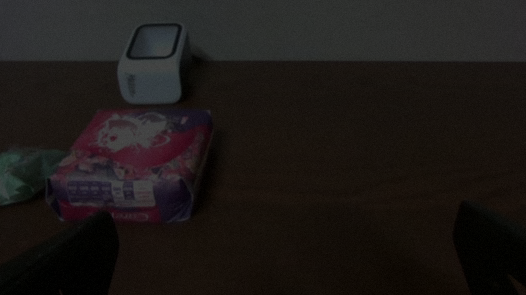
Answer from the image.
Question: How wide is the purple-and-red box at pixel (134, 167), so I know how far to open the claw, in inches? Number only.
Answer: 4.8

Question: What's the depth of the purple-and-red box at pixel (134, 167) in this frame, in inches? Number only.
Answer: 11.2

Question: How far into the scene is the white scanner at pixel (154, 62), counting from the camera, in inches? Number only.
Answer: 18.0

